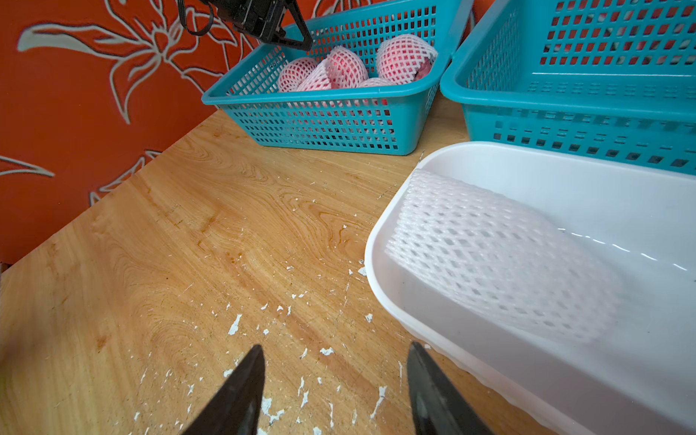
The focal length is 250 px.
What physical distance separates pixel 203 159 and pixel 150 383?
14.47 inches

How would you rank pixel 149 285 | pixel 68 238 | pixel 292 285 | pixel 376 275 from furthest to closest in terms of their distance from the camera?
pixel 68 238 → pixel 149 285 → pixel 292 285 → pixel 376 275

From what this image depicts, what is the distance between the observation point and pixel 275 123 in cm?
36.7

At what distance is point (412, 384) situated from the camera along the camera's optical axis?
0.093m

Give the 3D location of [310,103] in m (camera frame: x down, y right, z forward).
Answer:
(-0.129, -0.046, 0.300)

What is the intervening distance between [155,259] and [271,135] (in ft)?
0.785

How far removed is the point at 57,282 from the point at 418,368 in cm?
54.9

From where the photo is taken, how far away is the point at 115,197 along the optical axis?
0.481 m

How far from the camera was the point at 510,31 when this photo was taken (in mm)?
308

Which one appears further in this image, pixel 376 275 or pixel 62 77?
pixel 62 77

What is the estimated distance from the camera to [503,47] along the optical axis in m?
0.297

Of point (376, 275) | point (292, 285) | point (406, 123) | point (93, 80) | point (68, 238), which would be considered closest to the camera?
point (376, 275)

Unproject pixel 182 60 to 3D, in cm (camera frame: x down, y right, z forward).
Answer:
(-34.9, -39.6, 57.5)

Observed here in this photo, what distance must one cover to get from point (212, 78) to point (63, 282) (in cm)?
51.9

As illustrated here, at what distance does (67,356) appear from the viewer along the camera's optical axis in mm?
278

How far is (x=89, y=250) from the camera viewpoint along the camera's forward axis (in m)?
0.395

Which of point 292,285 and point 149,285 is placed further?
point 149,285

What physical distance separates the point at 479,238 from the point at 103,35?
726mm

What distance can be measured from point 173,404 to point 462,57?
0.395m

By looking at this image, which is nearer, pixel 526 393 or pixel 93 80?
pixel 526 393

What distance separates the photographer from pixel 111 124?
0.513 m

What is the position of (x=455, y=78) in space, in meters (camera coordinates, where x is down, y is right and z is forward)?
(-0.113, 0.093, 0.221)

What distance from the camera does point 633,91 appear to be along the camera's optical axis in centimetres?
29.8
